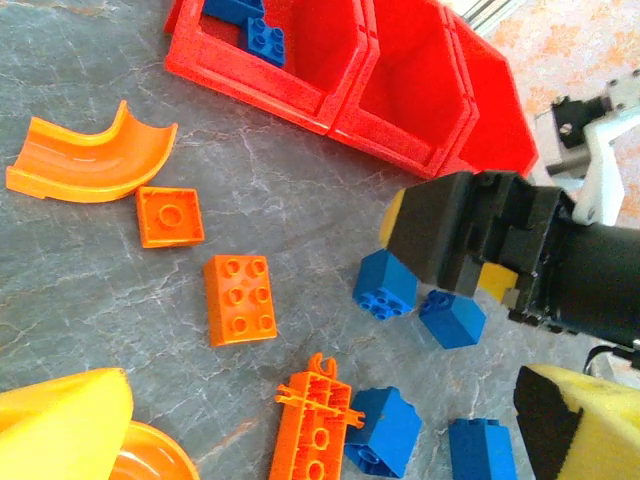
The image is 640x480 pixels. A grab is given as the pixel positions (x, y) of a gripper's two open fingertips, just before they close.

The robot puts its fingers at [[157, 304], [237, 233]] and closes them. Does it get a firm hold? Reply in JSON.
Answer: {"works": false, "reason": "slips"}

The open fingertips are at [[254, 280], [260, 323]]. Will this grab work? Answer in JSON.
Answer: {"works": false, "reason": "too_narrow"}

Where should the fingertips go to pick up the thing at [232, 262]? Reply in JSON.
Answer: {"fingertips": [[189, 305], [274, 299]]}

